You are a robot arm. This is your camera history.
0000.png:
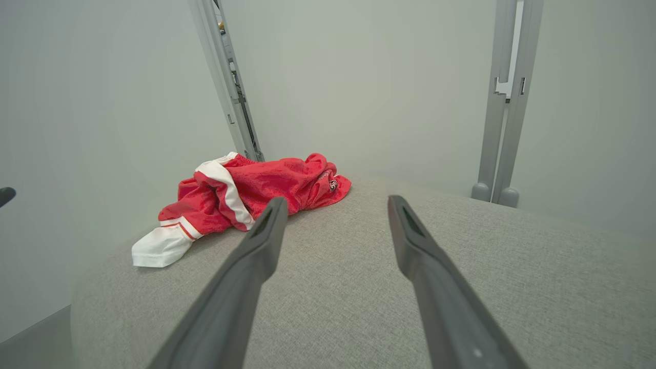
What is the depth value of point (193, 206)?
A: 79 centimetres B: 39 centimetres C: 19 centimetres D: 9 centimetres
B: 39 centimetres
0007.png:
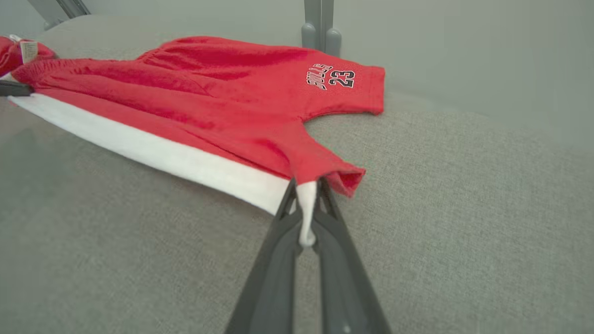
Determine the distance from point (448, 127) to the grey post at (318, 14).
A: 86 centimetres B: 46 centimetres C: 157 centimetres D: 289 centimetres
B: 46 centimetres
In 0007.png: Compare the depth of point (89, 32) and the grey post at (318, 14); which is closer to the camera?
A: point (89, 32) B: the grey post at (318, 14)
A: point (89, 32)
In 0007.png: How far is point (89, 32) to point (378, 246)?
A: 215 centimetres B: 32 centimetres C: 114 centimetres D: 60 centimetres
D: 60 centimetres
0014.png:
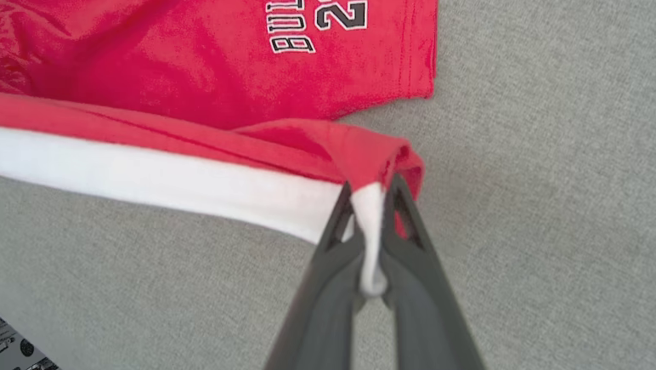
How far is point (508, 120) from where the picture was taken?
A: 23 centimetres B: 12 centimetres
A: 23 centimetres
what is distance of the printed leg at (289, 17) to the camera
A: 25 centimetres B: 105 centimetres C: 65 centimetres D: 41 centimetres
A: 25 centimetres
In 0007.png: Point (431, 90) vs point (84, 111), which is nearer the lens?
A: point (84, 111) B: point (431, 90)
A: point (84, 111)
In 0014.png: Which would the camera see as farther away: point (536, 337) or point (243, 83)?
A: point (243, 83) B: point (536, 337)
A: point (243, 83)
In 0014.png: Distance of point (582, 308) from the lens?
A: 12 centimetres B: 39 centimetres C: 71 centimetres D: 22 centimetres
D: 22 centimetres
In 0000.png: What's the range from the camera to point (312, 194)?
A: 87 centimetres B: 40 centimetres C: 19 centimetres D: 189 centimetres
B: 40 centimetres
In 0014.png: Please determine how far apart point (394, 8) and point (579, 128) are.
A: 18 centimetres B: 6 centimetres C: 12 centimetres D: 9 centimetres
C: 12 centimetres
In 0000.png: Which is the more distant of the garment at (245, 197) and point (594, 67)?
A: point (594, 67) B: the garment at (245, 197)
A: point (594, 67)
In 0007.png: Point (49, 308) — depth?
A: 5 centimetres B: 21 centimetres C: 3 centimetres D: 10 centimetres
B: 21 centimetres
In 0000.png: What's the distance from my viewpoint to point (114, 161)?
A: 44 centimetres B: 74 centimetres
B: 74 centimetres
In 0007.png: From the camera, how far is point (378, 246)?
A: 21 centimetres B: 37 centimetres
A: 21 centimetres
